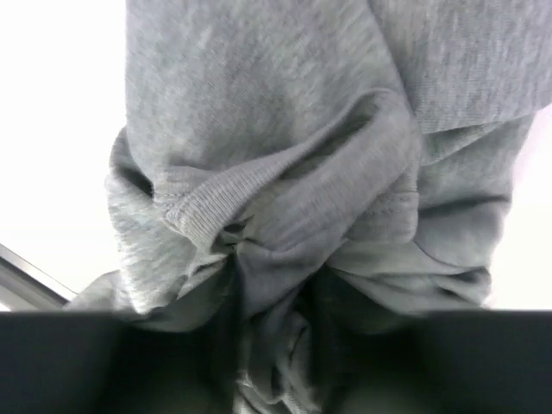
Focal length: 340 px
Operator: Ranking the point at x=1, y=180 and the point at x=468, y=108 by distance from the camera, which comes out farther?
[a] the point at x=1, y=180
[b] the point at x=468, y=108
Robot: a
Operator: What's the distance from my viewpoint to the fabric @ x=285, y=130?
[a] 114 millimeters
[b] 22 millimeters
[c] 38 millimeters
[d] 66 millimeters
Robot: a
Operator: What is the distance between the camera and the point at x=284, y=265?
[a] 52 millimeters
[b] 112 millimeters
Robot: b
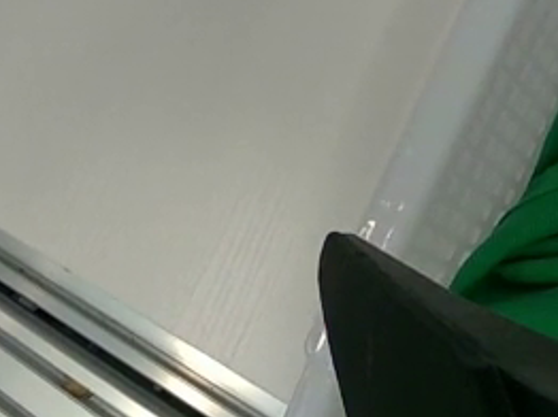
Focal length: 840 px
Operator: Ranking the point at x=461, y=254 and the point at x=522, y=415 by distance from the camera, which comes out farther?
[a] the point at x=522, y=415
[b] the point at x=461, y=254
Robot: b
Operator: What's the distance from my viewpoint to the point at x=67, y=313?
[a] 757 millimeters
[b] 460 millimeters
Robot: b
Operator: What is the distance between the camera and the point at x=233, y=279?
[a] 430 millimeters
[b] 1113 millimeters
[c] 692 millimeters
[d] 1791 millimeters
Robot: a
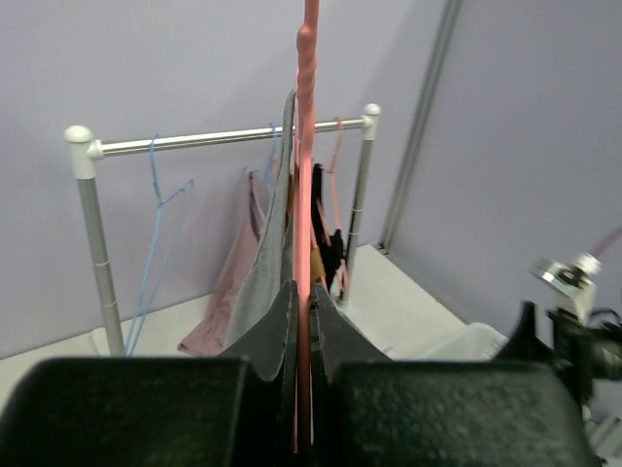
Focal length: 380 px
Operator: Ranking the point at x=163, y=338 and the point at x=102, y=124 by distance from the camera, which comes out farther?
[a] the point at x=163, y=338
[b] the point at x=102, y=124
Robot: a
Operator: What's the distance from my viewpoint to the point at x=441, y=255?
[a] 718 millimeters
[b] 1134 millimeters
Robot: b
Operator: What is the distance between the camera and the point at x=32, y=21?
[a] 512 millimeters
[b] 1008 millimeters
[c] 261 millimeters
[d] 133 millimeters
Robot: a
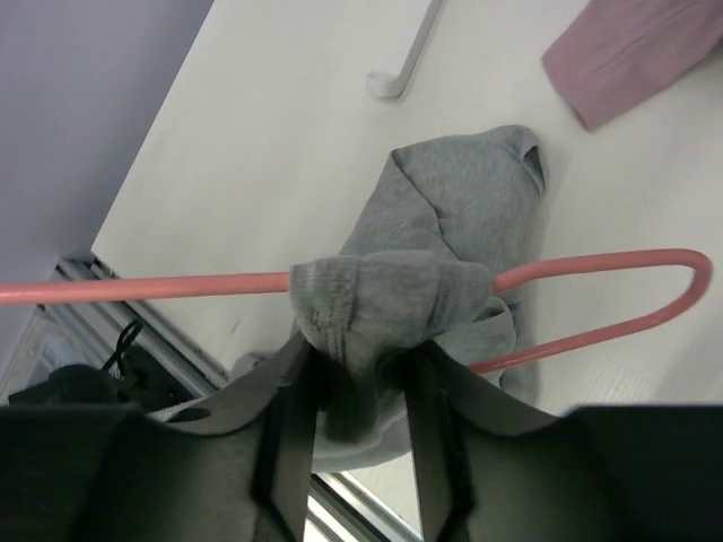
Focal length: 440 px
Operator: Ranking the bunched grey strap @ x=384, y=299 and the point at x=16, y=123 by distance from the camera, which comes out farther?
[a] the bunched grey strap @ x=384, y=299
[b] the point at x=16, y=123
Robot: b
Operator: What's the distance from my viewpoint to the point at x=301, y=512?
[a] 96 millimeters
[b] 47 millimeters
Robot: a
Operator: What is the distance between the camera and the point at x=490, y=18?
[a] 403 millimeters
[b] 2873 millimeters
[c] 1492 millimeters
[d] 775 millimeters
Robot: a
